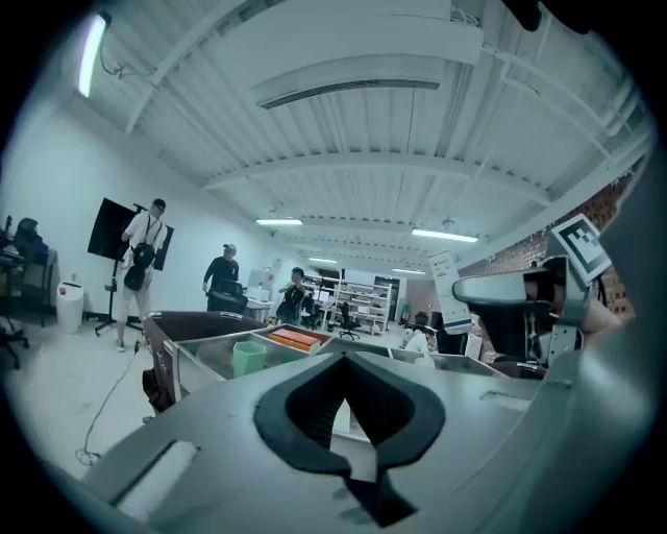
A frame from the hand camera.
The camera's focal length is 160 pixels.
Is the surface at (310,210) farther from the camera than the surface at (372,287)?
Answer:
No.
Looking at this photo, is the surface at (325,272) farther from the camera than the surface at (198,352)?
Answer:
Yes.
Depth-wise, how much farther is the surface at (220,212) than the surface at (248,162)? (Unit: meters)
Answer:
0.94
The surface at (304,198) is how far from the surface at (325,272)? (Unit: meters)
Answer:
2.71
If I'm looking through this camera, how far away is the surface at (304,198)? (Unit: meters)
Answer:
2.87
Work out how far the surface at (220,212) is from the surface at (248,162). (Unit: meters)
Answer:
1.59
